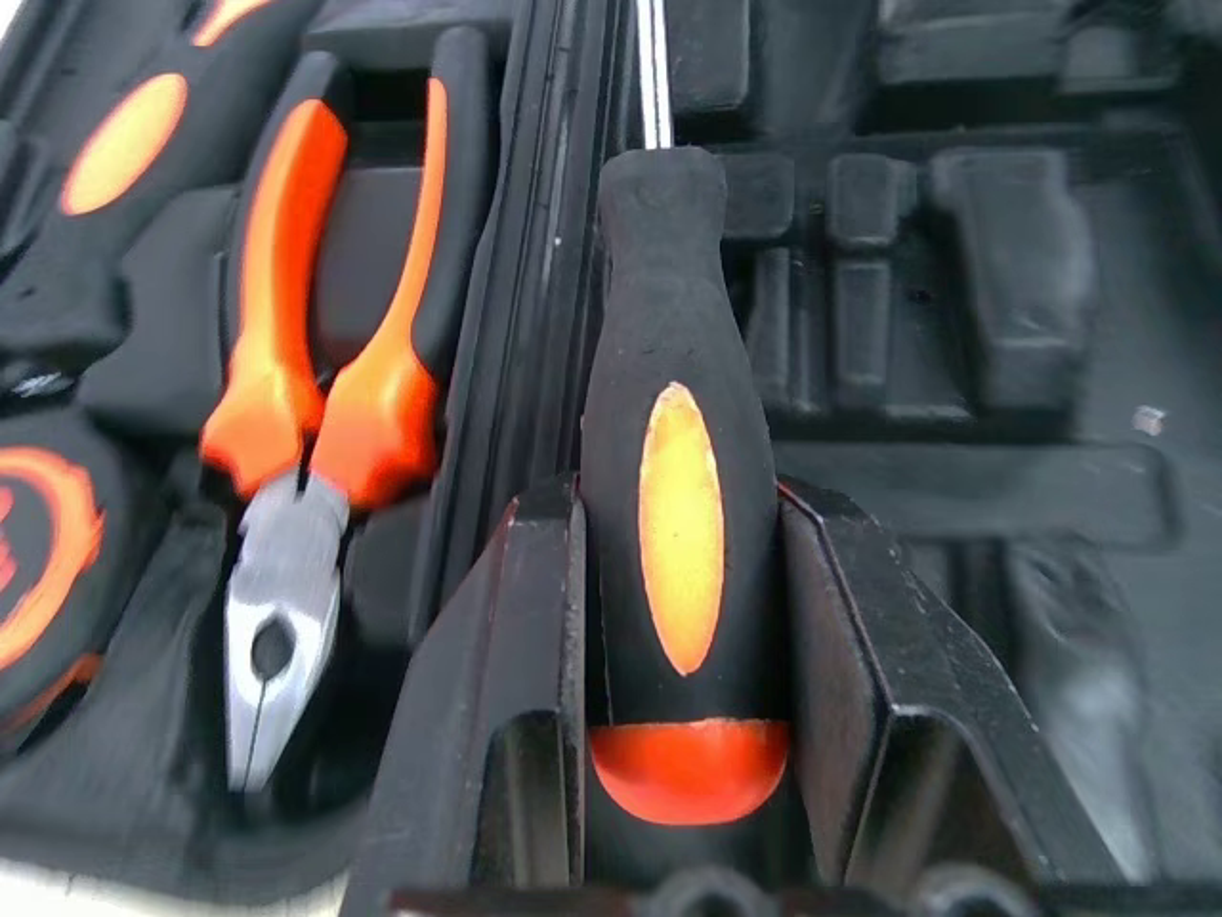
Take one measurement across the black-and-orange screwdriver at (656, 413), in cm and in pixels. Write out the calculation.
Real span ≈ 2.0 cm
Endpoints: (585, 416), (761, 409)
Span in pixels = √((761 − 585)² + (416 − 409)²) = 176 px
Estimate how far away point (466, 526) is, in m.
0.116
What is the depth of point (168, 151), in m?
0.159
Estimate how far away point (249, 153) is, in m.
0.162
